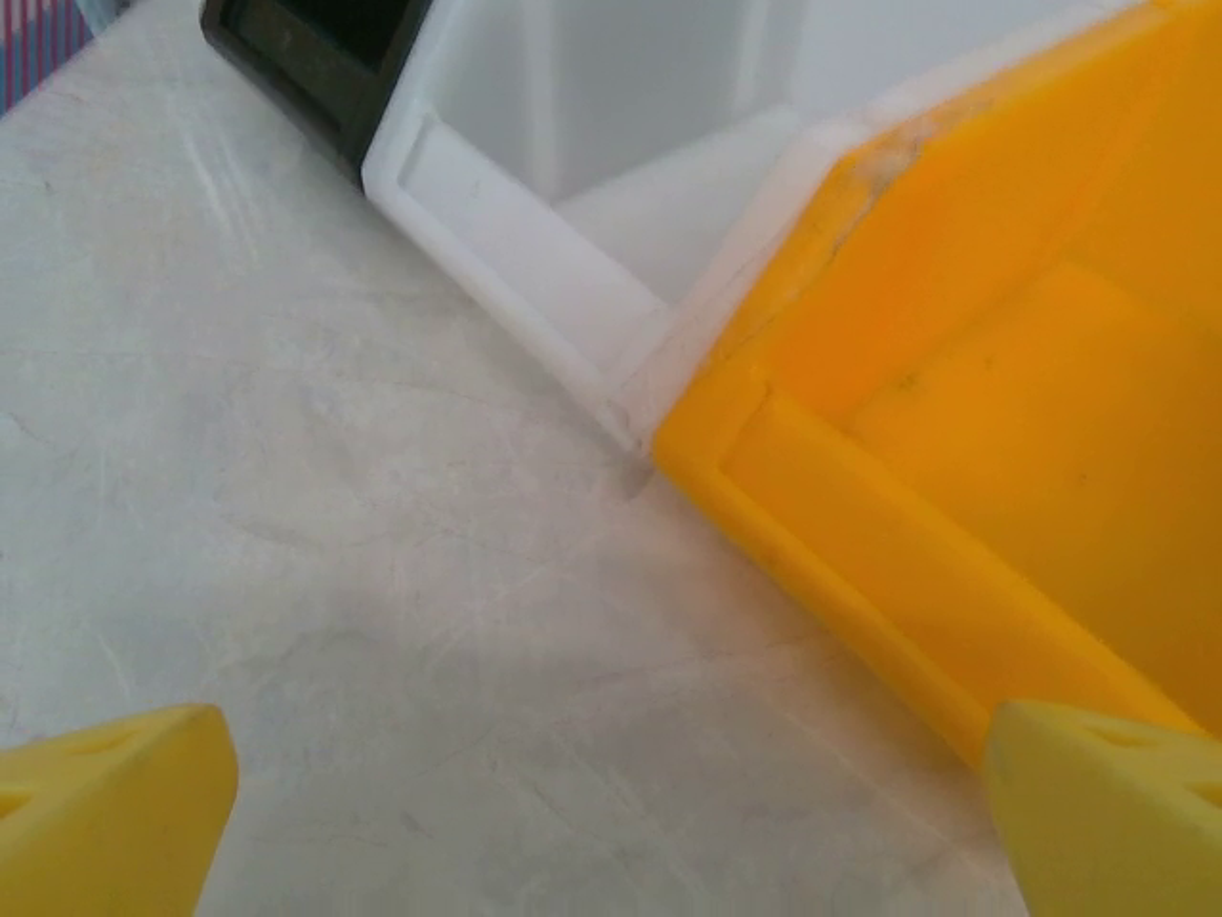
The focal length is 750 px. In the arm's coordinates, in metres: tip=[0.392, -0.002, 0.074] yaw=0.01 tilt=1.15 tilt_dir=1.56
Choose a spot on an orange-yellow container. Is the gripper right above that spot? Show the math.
Orange-yellow container: at (993, 423)
Where the gripper would land: (594, 849)
Error right in the picture ≈ 0.104 m
Error up in the picture ≈ 0.100 m
Picture right, in the arm's axes = (cos(yaw), sin(yaw)) = (cos(0.01), sin(0.01)) = (1.000, 0.010)
Picture up, in the arm's axes = (-sin(yaw), cos(yaw)) = (-0.010, 1.000)
Move = error right × picture right + error up × picture up = 0.104 × (1.000, 0.010) + 0.100 × (-0.010, 1.000) = (0.103, 0.101) m
Target = tip + move = (0.392, -0.002) + (0.103, 0.101) = (0.495, 0.099) m
Distance to move = √(0.103² + 0.101²) = 0.144 m
Lined up (within 0.02 m)? 0.144 ≥ 0.02, so no
